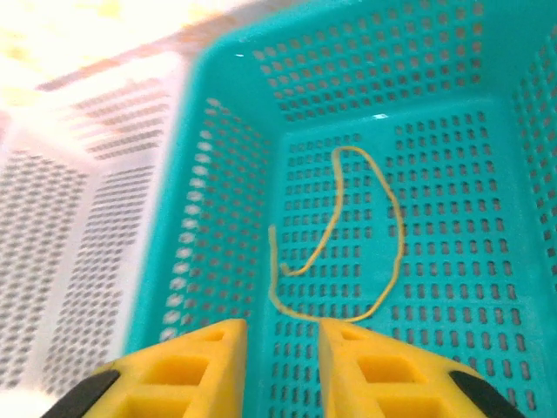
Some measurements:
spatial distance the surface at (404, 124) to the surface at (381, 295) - 148mm
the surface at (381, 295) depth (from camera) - 244mm
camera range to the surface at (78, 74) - 378mm
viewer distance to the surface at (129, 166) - 429mm
